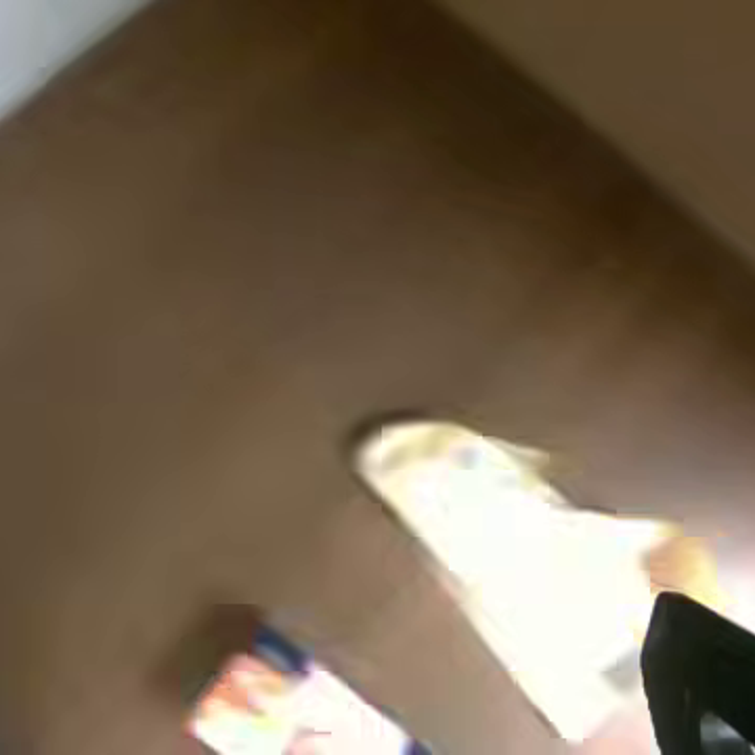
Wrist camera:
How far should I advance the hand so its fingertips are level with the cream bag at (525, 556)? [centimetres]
29.7 centimetres.
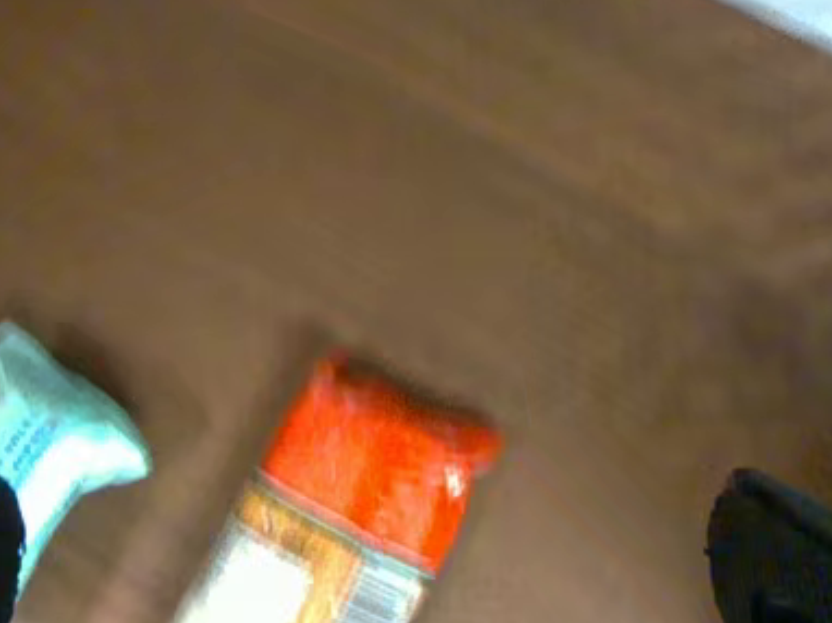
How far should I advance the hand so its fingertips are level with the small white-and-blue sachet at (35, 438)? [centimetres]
14.7 centimetres.
